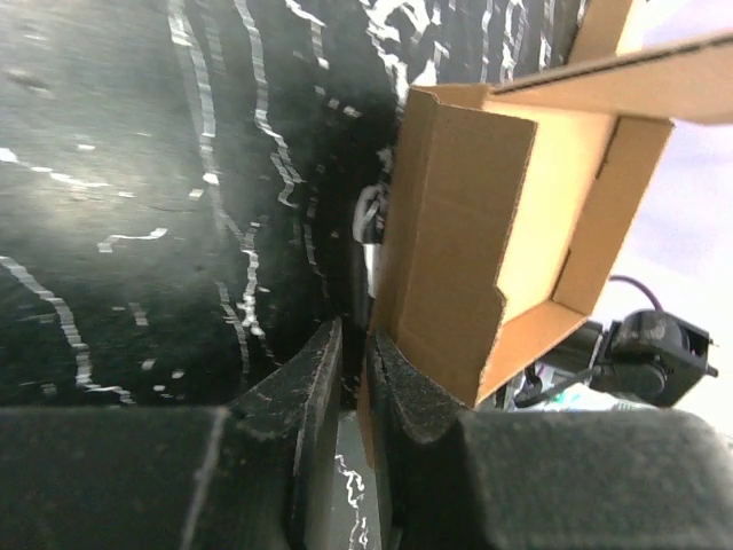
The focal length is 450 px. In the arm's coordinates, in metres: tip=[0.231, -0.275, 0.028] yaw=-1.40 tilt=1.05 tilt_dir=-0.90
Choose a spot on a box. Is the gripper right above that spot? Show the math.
Box: pixel (493, 237)
Where the gripper would land: (323, 324)
Error right in the picture ≈ -0.004 m
Error up in the picture ≈ 0.043 m
Picture right, in the arm's axes = (cos(yaw), sin(yaw)) = (cos(-1.40), sin(-1.40)) = (0.170, -0.985)
Picture up, in the arm's axes = (-sin(yaw), cos(yaw)) = (0.985, 0.170)
Move = error right × picture right + error up × picture up = -0.004 × (0.170, -0.985) + 0.043 × (0.985, 0.170) = (0.042, 0.011) m
Target = tip + move = (0.231, -0.275) + (0.042, 0.011) = (0.273, -0.264) m
Distance to move = √(0.042² + 0.011²) = 0.043 m
Lined up (within 0.02 m)? 0.043 ≥ 0.02, so no
